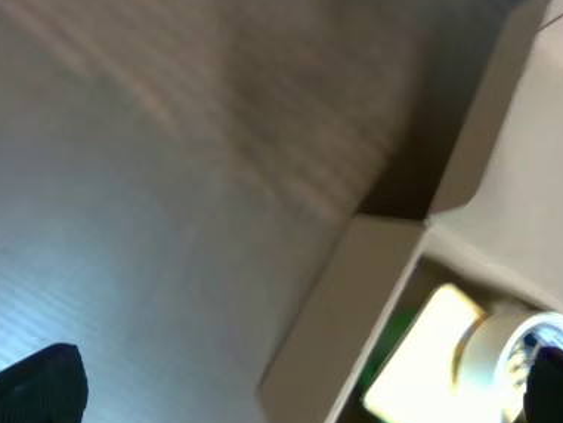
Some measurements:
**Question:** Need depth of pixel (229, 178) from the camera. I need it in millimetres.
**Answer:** 301

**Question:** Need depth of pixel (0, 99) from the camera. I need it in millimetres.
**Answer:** 269

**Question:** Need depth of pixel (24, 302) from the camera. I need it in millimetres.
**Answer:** 279

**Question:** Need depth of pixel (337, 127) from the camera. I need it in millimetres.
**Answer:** 314

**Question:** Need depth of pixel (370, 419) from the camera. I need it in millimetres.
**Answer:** 326

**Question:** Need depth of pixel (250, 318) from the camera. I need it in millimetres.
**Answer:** 309

